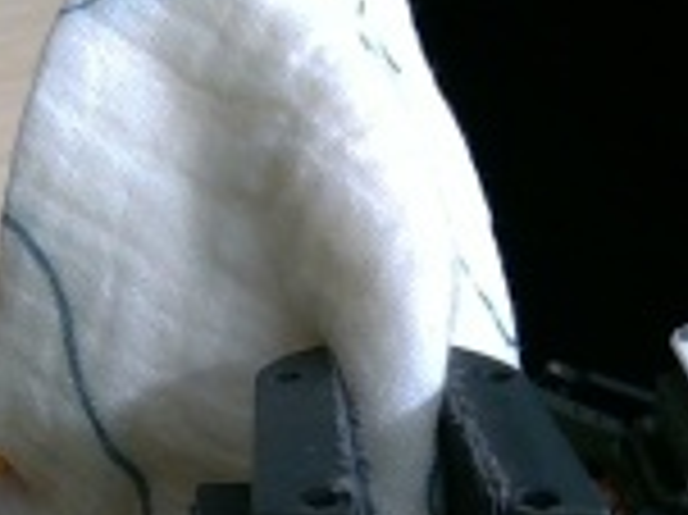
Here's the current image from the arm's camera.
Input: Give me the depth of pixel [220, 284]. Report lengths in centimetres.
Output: It's roughly 10.9cm from the lens.
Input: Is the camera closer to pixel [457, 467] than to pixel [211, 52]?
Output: yes
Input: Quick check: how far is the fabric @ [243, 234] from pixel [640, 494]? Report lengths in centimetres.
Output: It's about 36.2cm.
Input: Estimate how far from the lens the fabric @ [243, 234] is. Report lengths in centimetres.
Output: I'd say 10.8cm.
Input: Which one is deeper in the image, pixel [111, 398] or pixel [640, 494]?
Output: My answer is pixel [640, 494].
